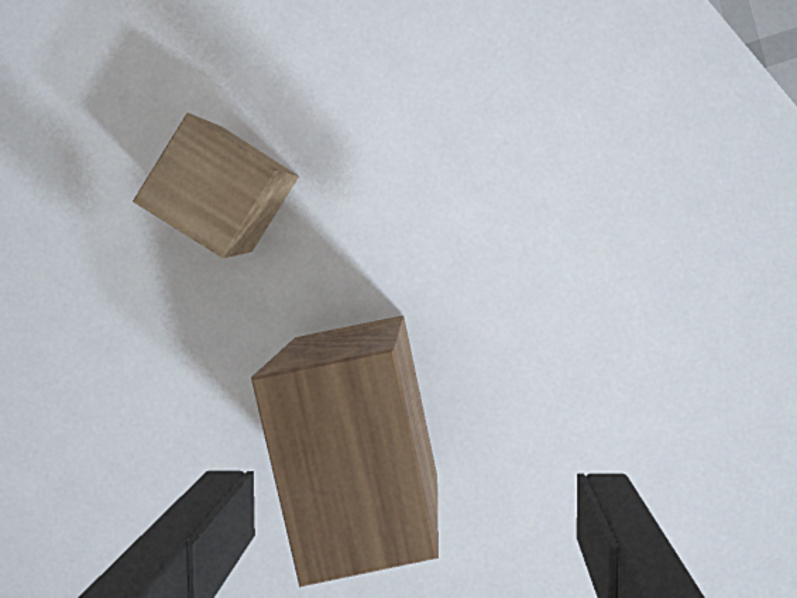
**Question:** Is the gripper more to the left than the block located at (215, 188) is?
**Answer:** no

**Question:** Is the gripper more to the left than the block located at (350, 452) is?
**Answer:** no

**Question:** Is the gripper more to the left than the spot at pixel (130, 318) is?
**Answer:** no

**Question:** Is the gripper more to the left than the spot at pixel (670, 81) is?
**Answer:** yes

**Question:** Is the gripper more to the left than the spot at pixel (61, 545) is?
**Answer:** no

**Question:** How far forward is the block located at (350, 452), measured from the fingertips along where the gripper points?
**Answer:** about 1.8 centimetres

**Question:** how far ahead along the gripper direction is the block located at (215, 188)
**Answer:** about 3.7 centimetres

